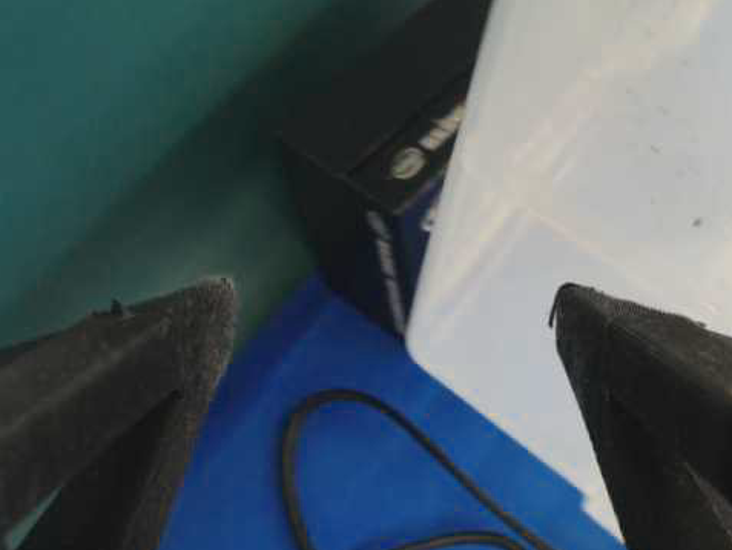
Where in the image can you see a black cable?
(436, 453)

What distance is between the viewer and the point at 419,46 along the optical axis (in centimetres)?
29.4

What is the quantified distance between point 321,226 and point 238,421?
0.271 feet

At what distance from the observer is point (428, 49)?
0.29 meters

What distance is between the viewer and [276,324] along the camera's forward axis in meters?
0.36

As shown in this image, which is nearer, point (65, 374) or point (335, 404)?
point (65, 374)

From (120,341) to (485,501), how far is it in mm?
216

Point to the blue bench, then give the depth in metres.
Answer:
(358, 435), 0.341 metres

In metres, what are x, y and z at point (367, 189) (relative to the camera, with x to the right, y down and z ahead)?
(0.000, -0.023, 0.267)

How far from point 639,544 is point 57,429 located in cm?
7.6

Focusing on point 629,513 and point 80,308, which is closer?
point 629,513

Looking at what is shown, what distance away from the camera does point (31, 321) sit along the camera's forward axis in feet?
0.89

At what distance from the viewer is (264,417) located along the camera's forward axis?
0.35 metres

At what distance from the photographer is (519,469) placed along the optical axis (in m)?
0.33

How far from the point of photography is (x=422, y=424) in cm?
33.9

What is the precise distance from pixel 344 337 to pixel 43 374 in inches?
9.87

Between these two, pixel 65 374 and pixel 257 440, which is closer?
pixel 65 374

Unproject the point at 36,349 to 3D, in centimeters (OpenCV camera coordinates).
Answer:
(-4.0, 0.9, 11.9)

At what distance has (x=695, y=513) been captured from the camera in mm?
127
